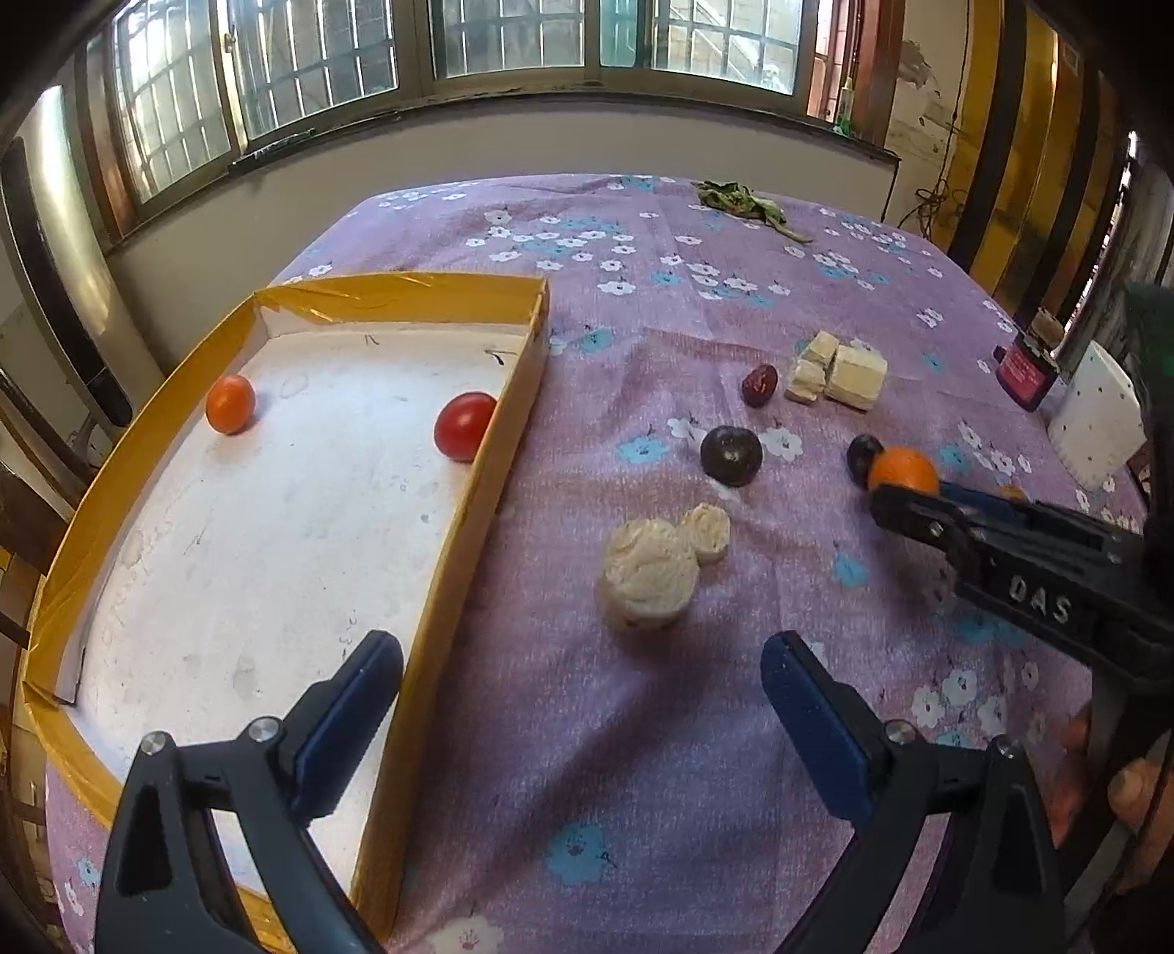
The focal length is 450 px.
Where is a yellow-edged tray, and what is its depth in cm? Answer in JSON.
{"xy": [470, 506], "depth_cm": 14.7}
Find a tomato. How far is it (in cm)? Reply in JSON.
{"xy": [464, 437], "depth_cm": 18.7}
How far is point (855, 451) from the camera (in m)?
0.186
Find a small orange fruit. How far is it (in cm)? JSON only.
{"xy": [230, 403], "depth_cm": 19.6}
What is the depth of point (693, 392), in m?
0.226
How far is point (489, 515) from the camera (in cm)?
17.0
